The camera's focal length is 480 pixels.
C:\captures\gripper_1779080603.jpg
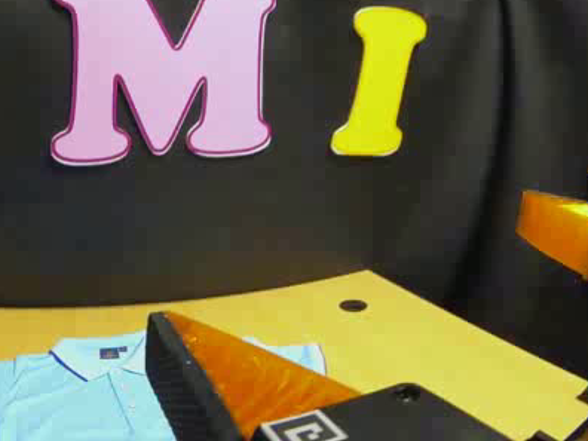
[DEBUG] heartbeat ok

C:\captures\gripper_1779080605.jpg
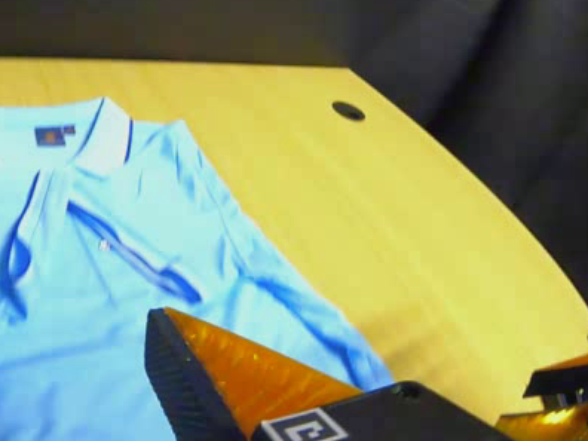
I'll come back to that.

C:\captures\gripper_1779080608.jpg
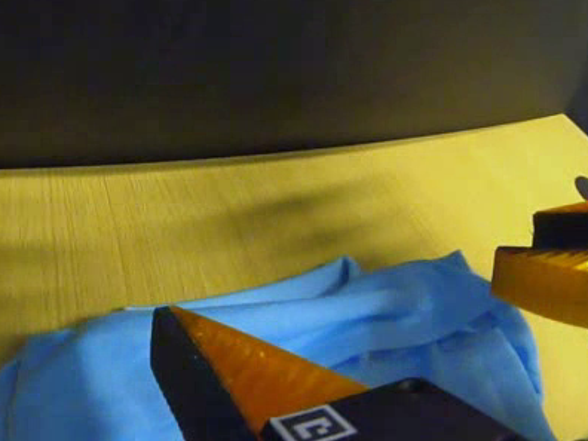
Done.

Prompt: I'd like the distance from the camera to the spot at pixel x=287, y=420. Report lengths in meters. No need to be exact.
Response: Approx. 0.09 meters

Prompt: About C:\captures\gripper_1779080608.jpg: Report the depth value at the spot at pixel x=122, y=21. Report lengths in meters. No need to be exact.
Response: Approx. 0.17 meters

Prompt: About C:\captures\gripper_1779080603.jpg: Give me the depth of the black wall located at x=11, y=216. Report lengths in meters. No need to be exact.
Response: Approx. 0.61 meters

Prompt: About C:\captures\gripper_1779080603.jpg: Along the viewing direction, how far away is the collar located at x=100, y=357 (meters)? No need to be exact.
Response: Approx. 0.65 meters

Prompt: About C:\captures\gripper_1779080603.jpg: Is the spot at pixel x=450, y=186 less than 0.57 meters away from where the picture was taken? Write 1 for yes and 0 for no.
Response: 0

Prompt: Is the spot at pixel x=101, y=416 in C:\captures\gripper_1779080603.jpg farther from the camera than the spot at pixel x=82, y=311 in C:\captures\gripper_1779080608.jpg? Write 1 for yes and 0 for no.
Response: 1

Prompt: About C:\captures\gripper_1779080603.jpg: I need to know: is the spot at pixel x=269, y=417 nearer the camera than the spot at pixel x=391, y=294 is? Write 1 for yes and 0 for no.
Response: 1

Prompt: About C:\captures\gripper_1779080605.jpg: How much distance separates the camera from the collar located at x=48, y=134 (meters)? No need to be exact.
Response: Approx. 0.39 meters

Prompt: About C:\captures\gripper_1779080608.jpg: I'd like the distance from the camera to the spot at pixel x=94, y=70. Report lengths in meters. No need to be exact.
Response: Approx. 0.19 meters

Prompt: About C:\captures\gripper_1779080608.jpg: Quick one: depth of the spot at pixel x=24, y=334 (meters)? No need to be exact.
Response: Approx. 0.20 meters

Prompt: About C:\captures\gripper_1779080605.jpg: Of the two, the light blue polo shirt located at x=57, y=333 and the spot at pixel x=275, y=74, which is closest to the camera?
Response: The light blue polo shirt located at x=57, y=333

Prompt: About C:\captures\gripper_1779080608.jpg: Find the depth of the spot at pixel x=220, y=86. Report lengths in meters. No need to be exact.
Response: Approx. 0.24 meters

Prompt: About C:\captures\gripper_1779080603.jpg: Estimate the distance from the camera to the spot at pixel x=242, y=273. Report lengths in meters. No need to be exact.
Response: Approx. 0.90 meters

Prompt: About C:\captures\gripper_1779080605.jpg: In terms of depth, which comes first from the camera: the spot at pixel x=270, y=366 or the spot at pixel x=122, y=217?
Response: The spot at pixel x=270, y=366

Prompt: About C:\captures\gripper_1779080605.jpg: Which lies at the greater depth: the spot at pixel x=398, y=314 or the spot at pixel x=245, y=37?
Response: The spot at pixel x=245, y=37

